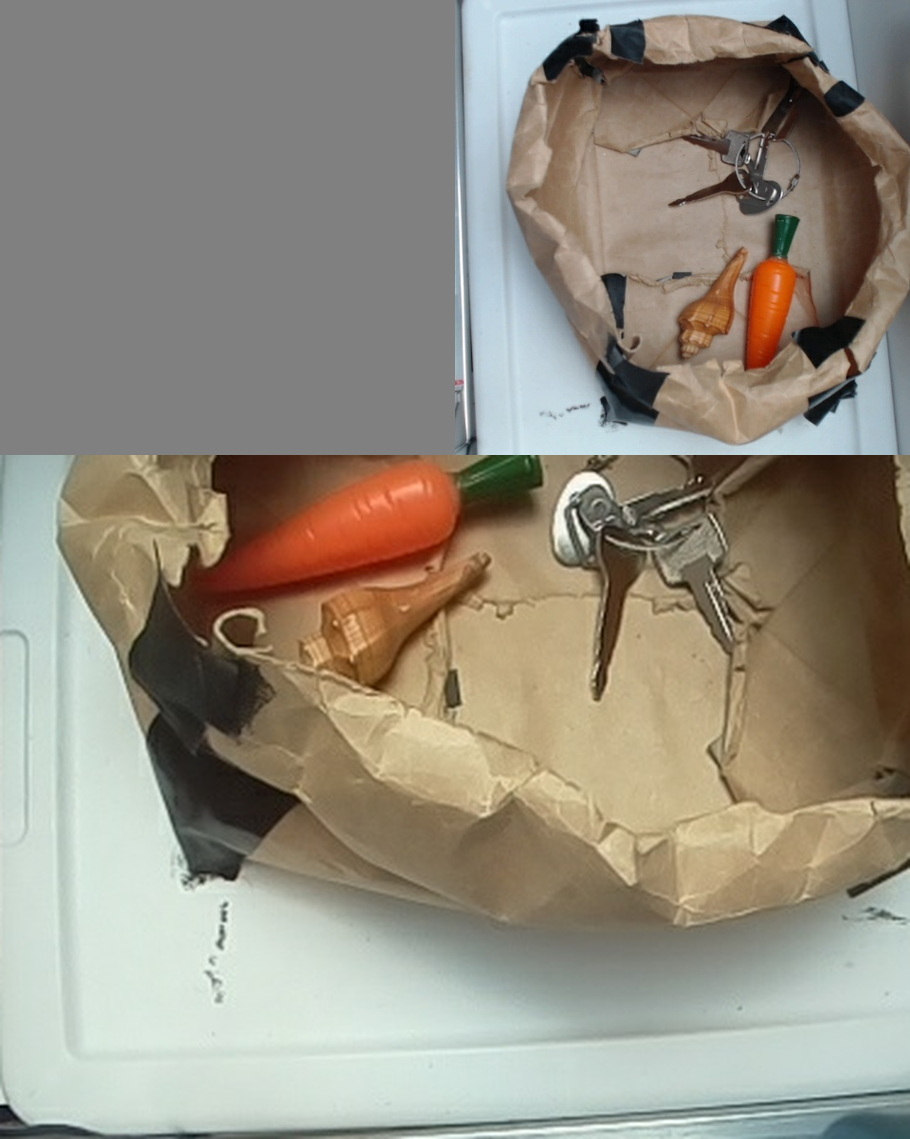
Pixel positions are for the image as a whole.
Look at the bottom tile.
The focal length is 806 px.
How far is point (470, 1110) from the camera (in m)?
0.27
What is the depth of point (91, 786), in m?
0.28
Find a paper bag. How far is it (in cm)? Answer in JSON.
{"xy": [531, 833], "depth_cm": 18.1}
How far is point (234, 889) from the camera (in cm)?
28.1
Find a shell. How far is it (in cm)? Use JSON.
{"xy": [385, 621], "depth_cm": 27.0}
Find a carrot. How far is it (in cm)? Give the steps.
Location: (351, 529)
Edge pixels: (358, 482), (385, 566)
Size in the image = sqrt((385 - 358)^2 + (566 - 482)^2) = 88 px
Real size: about 3.0 cm
Distance = focal length * real size / size in the image = 806 * 3.0 / 88 = 27.5 cm
